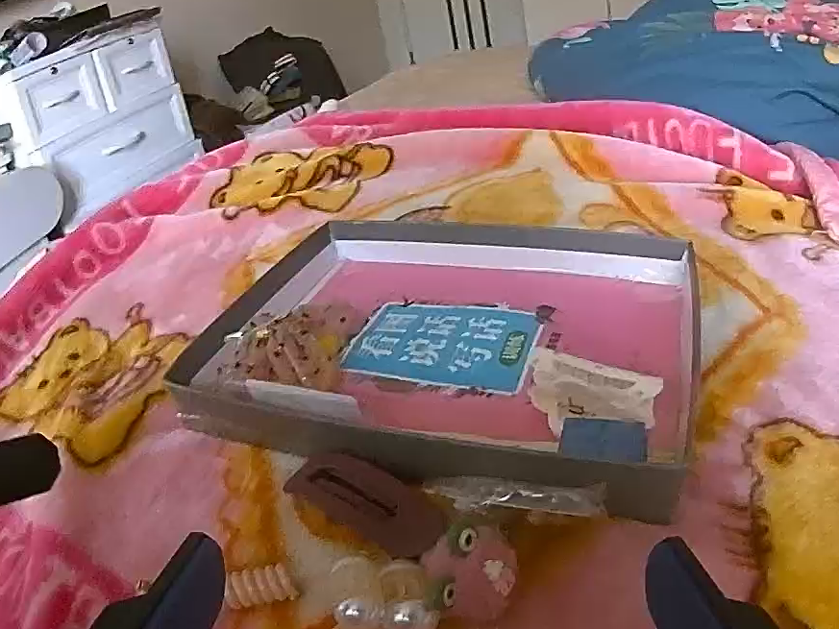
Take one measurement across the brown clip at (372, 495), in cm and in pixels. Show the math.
Real size: about 3.2 cm
Endpoints: (352, 529), (387, 472)
Apparent size = sqrt((387 - 352)^2 + (529 - 472)^2) = 67 px
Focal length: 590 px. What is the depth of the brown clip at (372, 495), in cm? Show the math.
Depth = focal length * real size / apparent size = 590 * 3.2 / 67 = 28.2 cm
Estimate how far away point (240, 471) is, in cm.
32.3
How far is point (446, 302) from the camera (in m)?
0.434
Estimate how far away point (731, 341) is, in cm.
35.5
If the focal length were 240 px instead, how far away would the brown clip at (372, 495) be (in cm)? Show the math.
Depth = focal length * real size / apparent size = 240 * 3.2 / 67 = 11.5 cm
